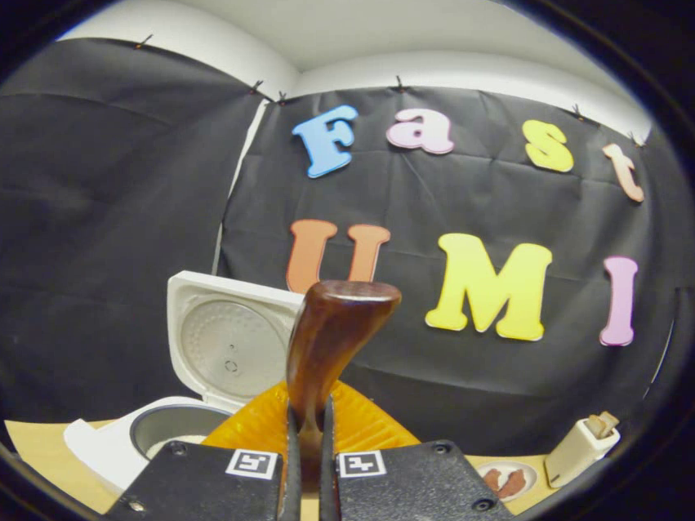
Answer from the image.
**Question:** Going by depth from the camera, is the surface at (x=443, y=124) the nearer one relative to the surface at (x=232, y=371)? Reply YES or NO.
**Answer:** NO

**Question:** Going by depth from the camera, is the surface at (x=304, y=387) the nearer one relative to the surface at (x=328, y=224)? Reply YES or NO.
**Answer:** YES

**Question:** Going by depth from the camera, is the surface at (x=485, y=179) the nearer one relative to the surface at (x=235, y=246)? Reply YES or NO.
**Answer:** YES

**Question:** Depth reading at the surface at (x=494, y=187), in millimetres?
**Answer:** approx. 699 mm

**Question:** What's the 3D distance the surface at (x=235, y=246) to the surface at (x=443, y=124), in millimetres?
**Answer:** approx. 887 mm

